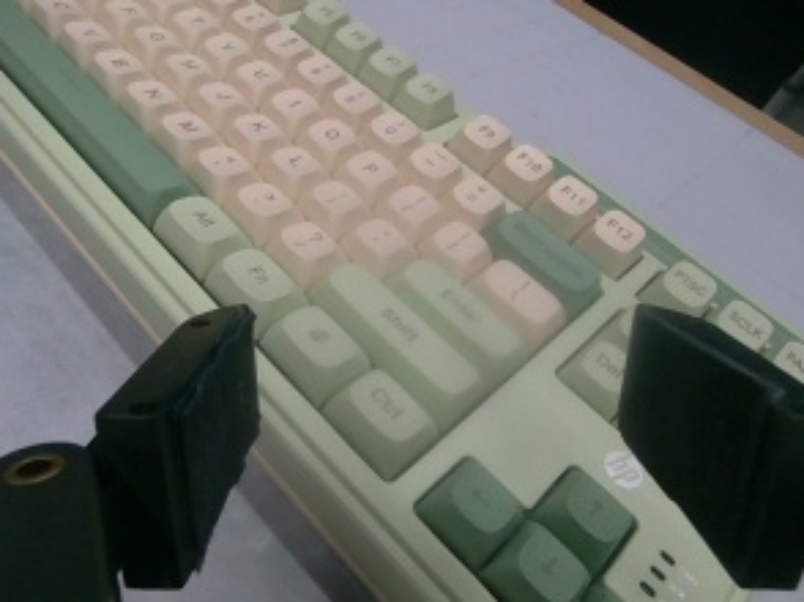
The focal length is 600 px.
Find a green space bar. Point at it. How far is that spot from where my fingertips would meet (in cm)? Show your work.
Where the fingertips would meet: pixel (439, 362), depth ≈ 11.2 cm
Green space bar: pixel (146, 179), depth ≈ 16.2 cm
Ahead = object depth - fingertip depth = 16.2 - 11.2 = 5.0 cm
Right of the fingertips ≈ -7.6 cm
Down from the fingertips ≈ -4.7 cm
Distance = √(ahead² + right² + down²) = √(5.0² + (-7.6)² + (-4.7)²) = 10.2 cm
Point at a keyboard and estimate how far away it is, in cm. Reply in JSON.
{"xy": [266, 171], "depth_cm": 18.0}
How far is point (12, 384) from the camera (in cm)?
14.6
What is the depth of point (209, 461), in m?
0.077
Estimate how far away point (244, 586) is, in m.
0.131
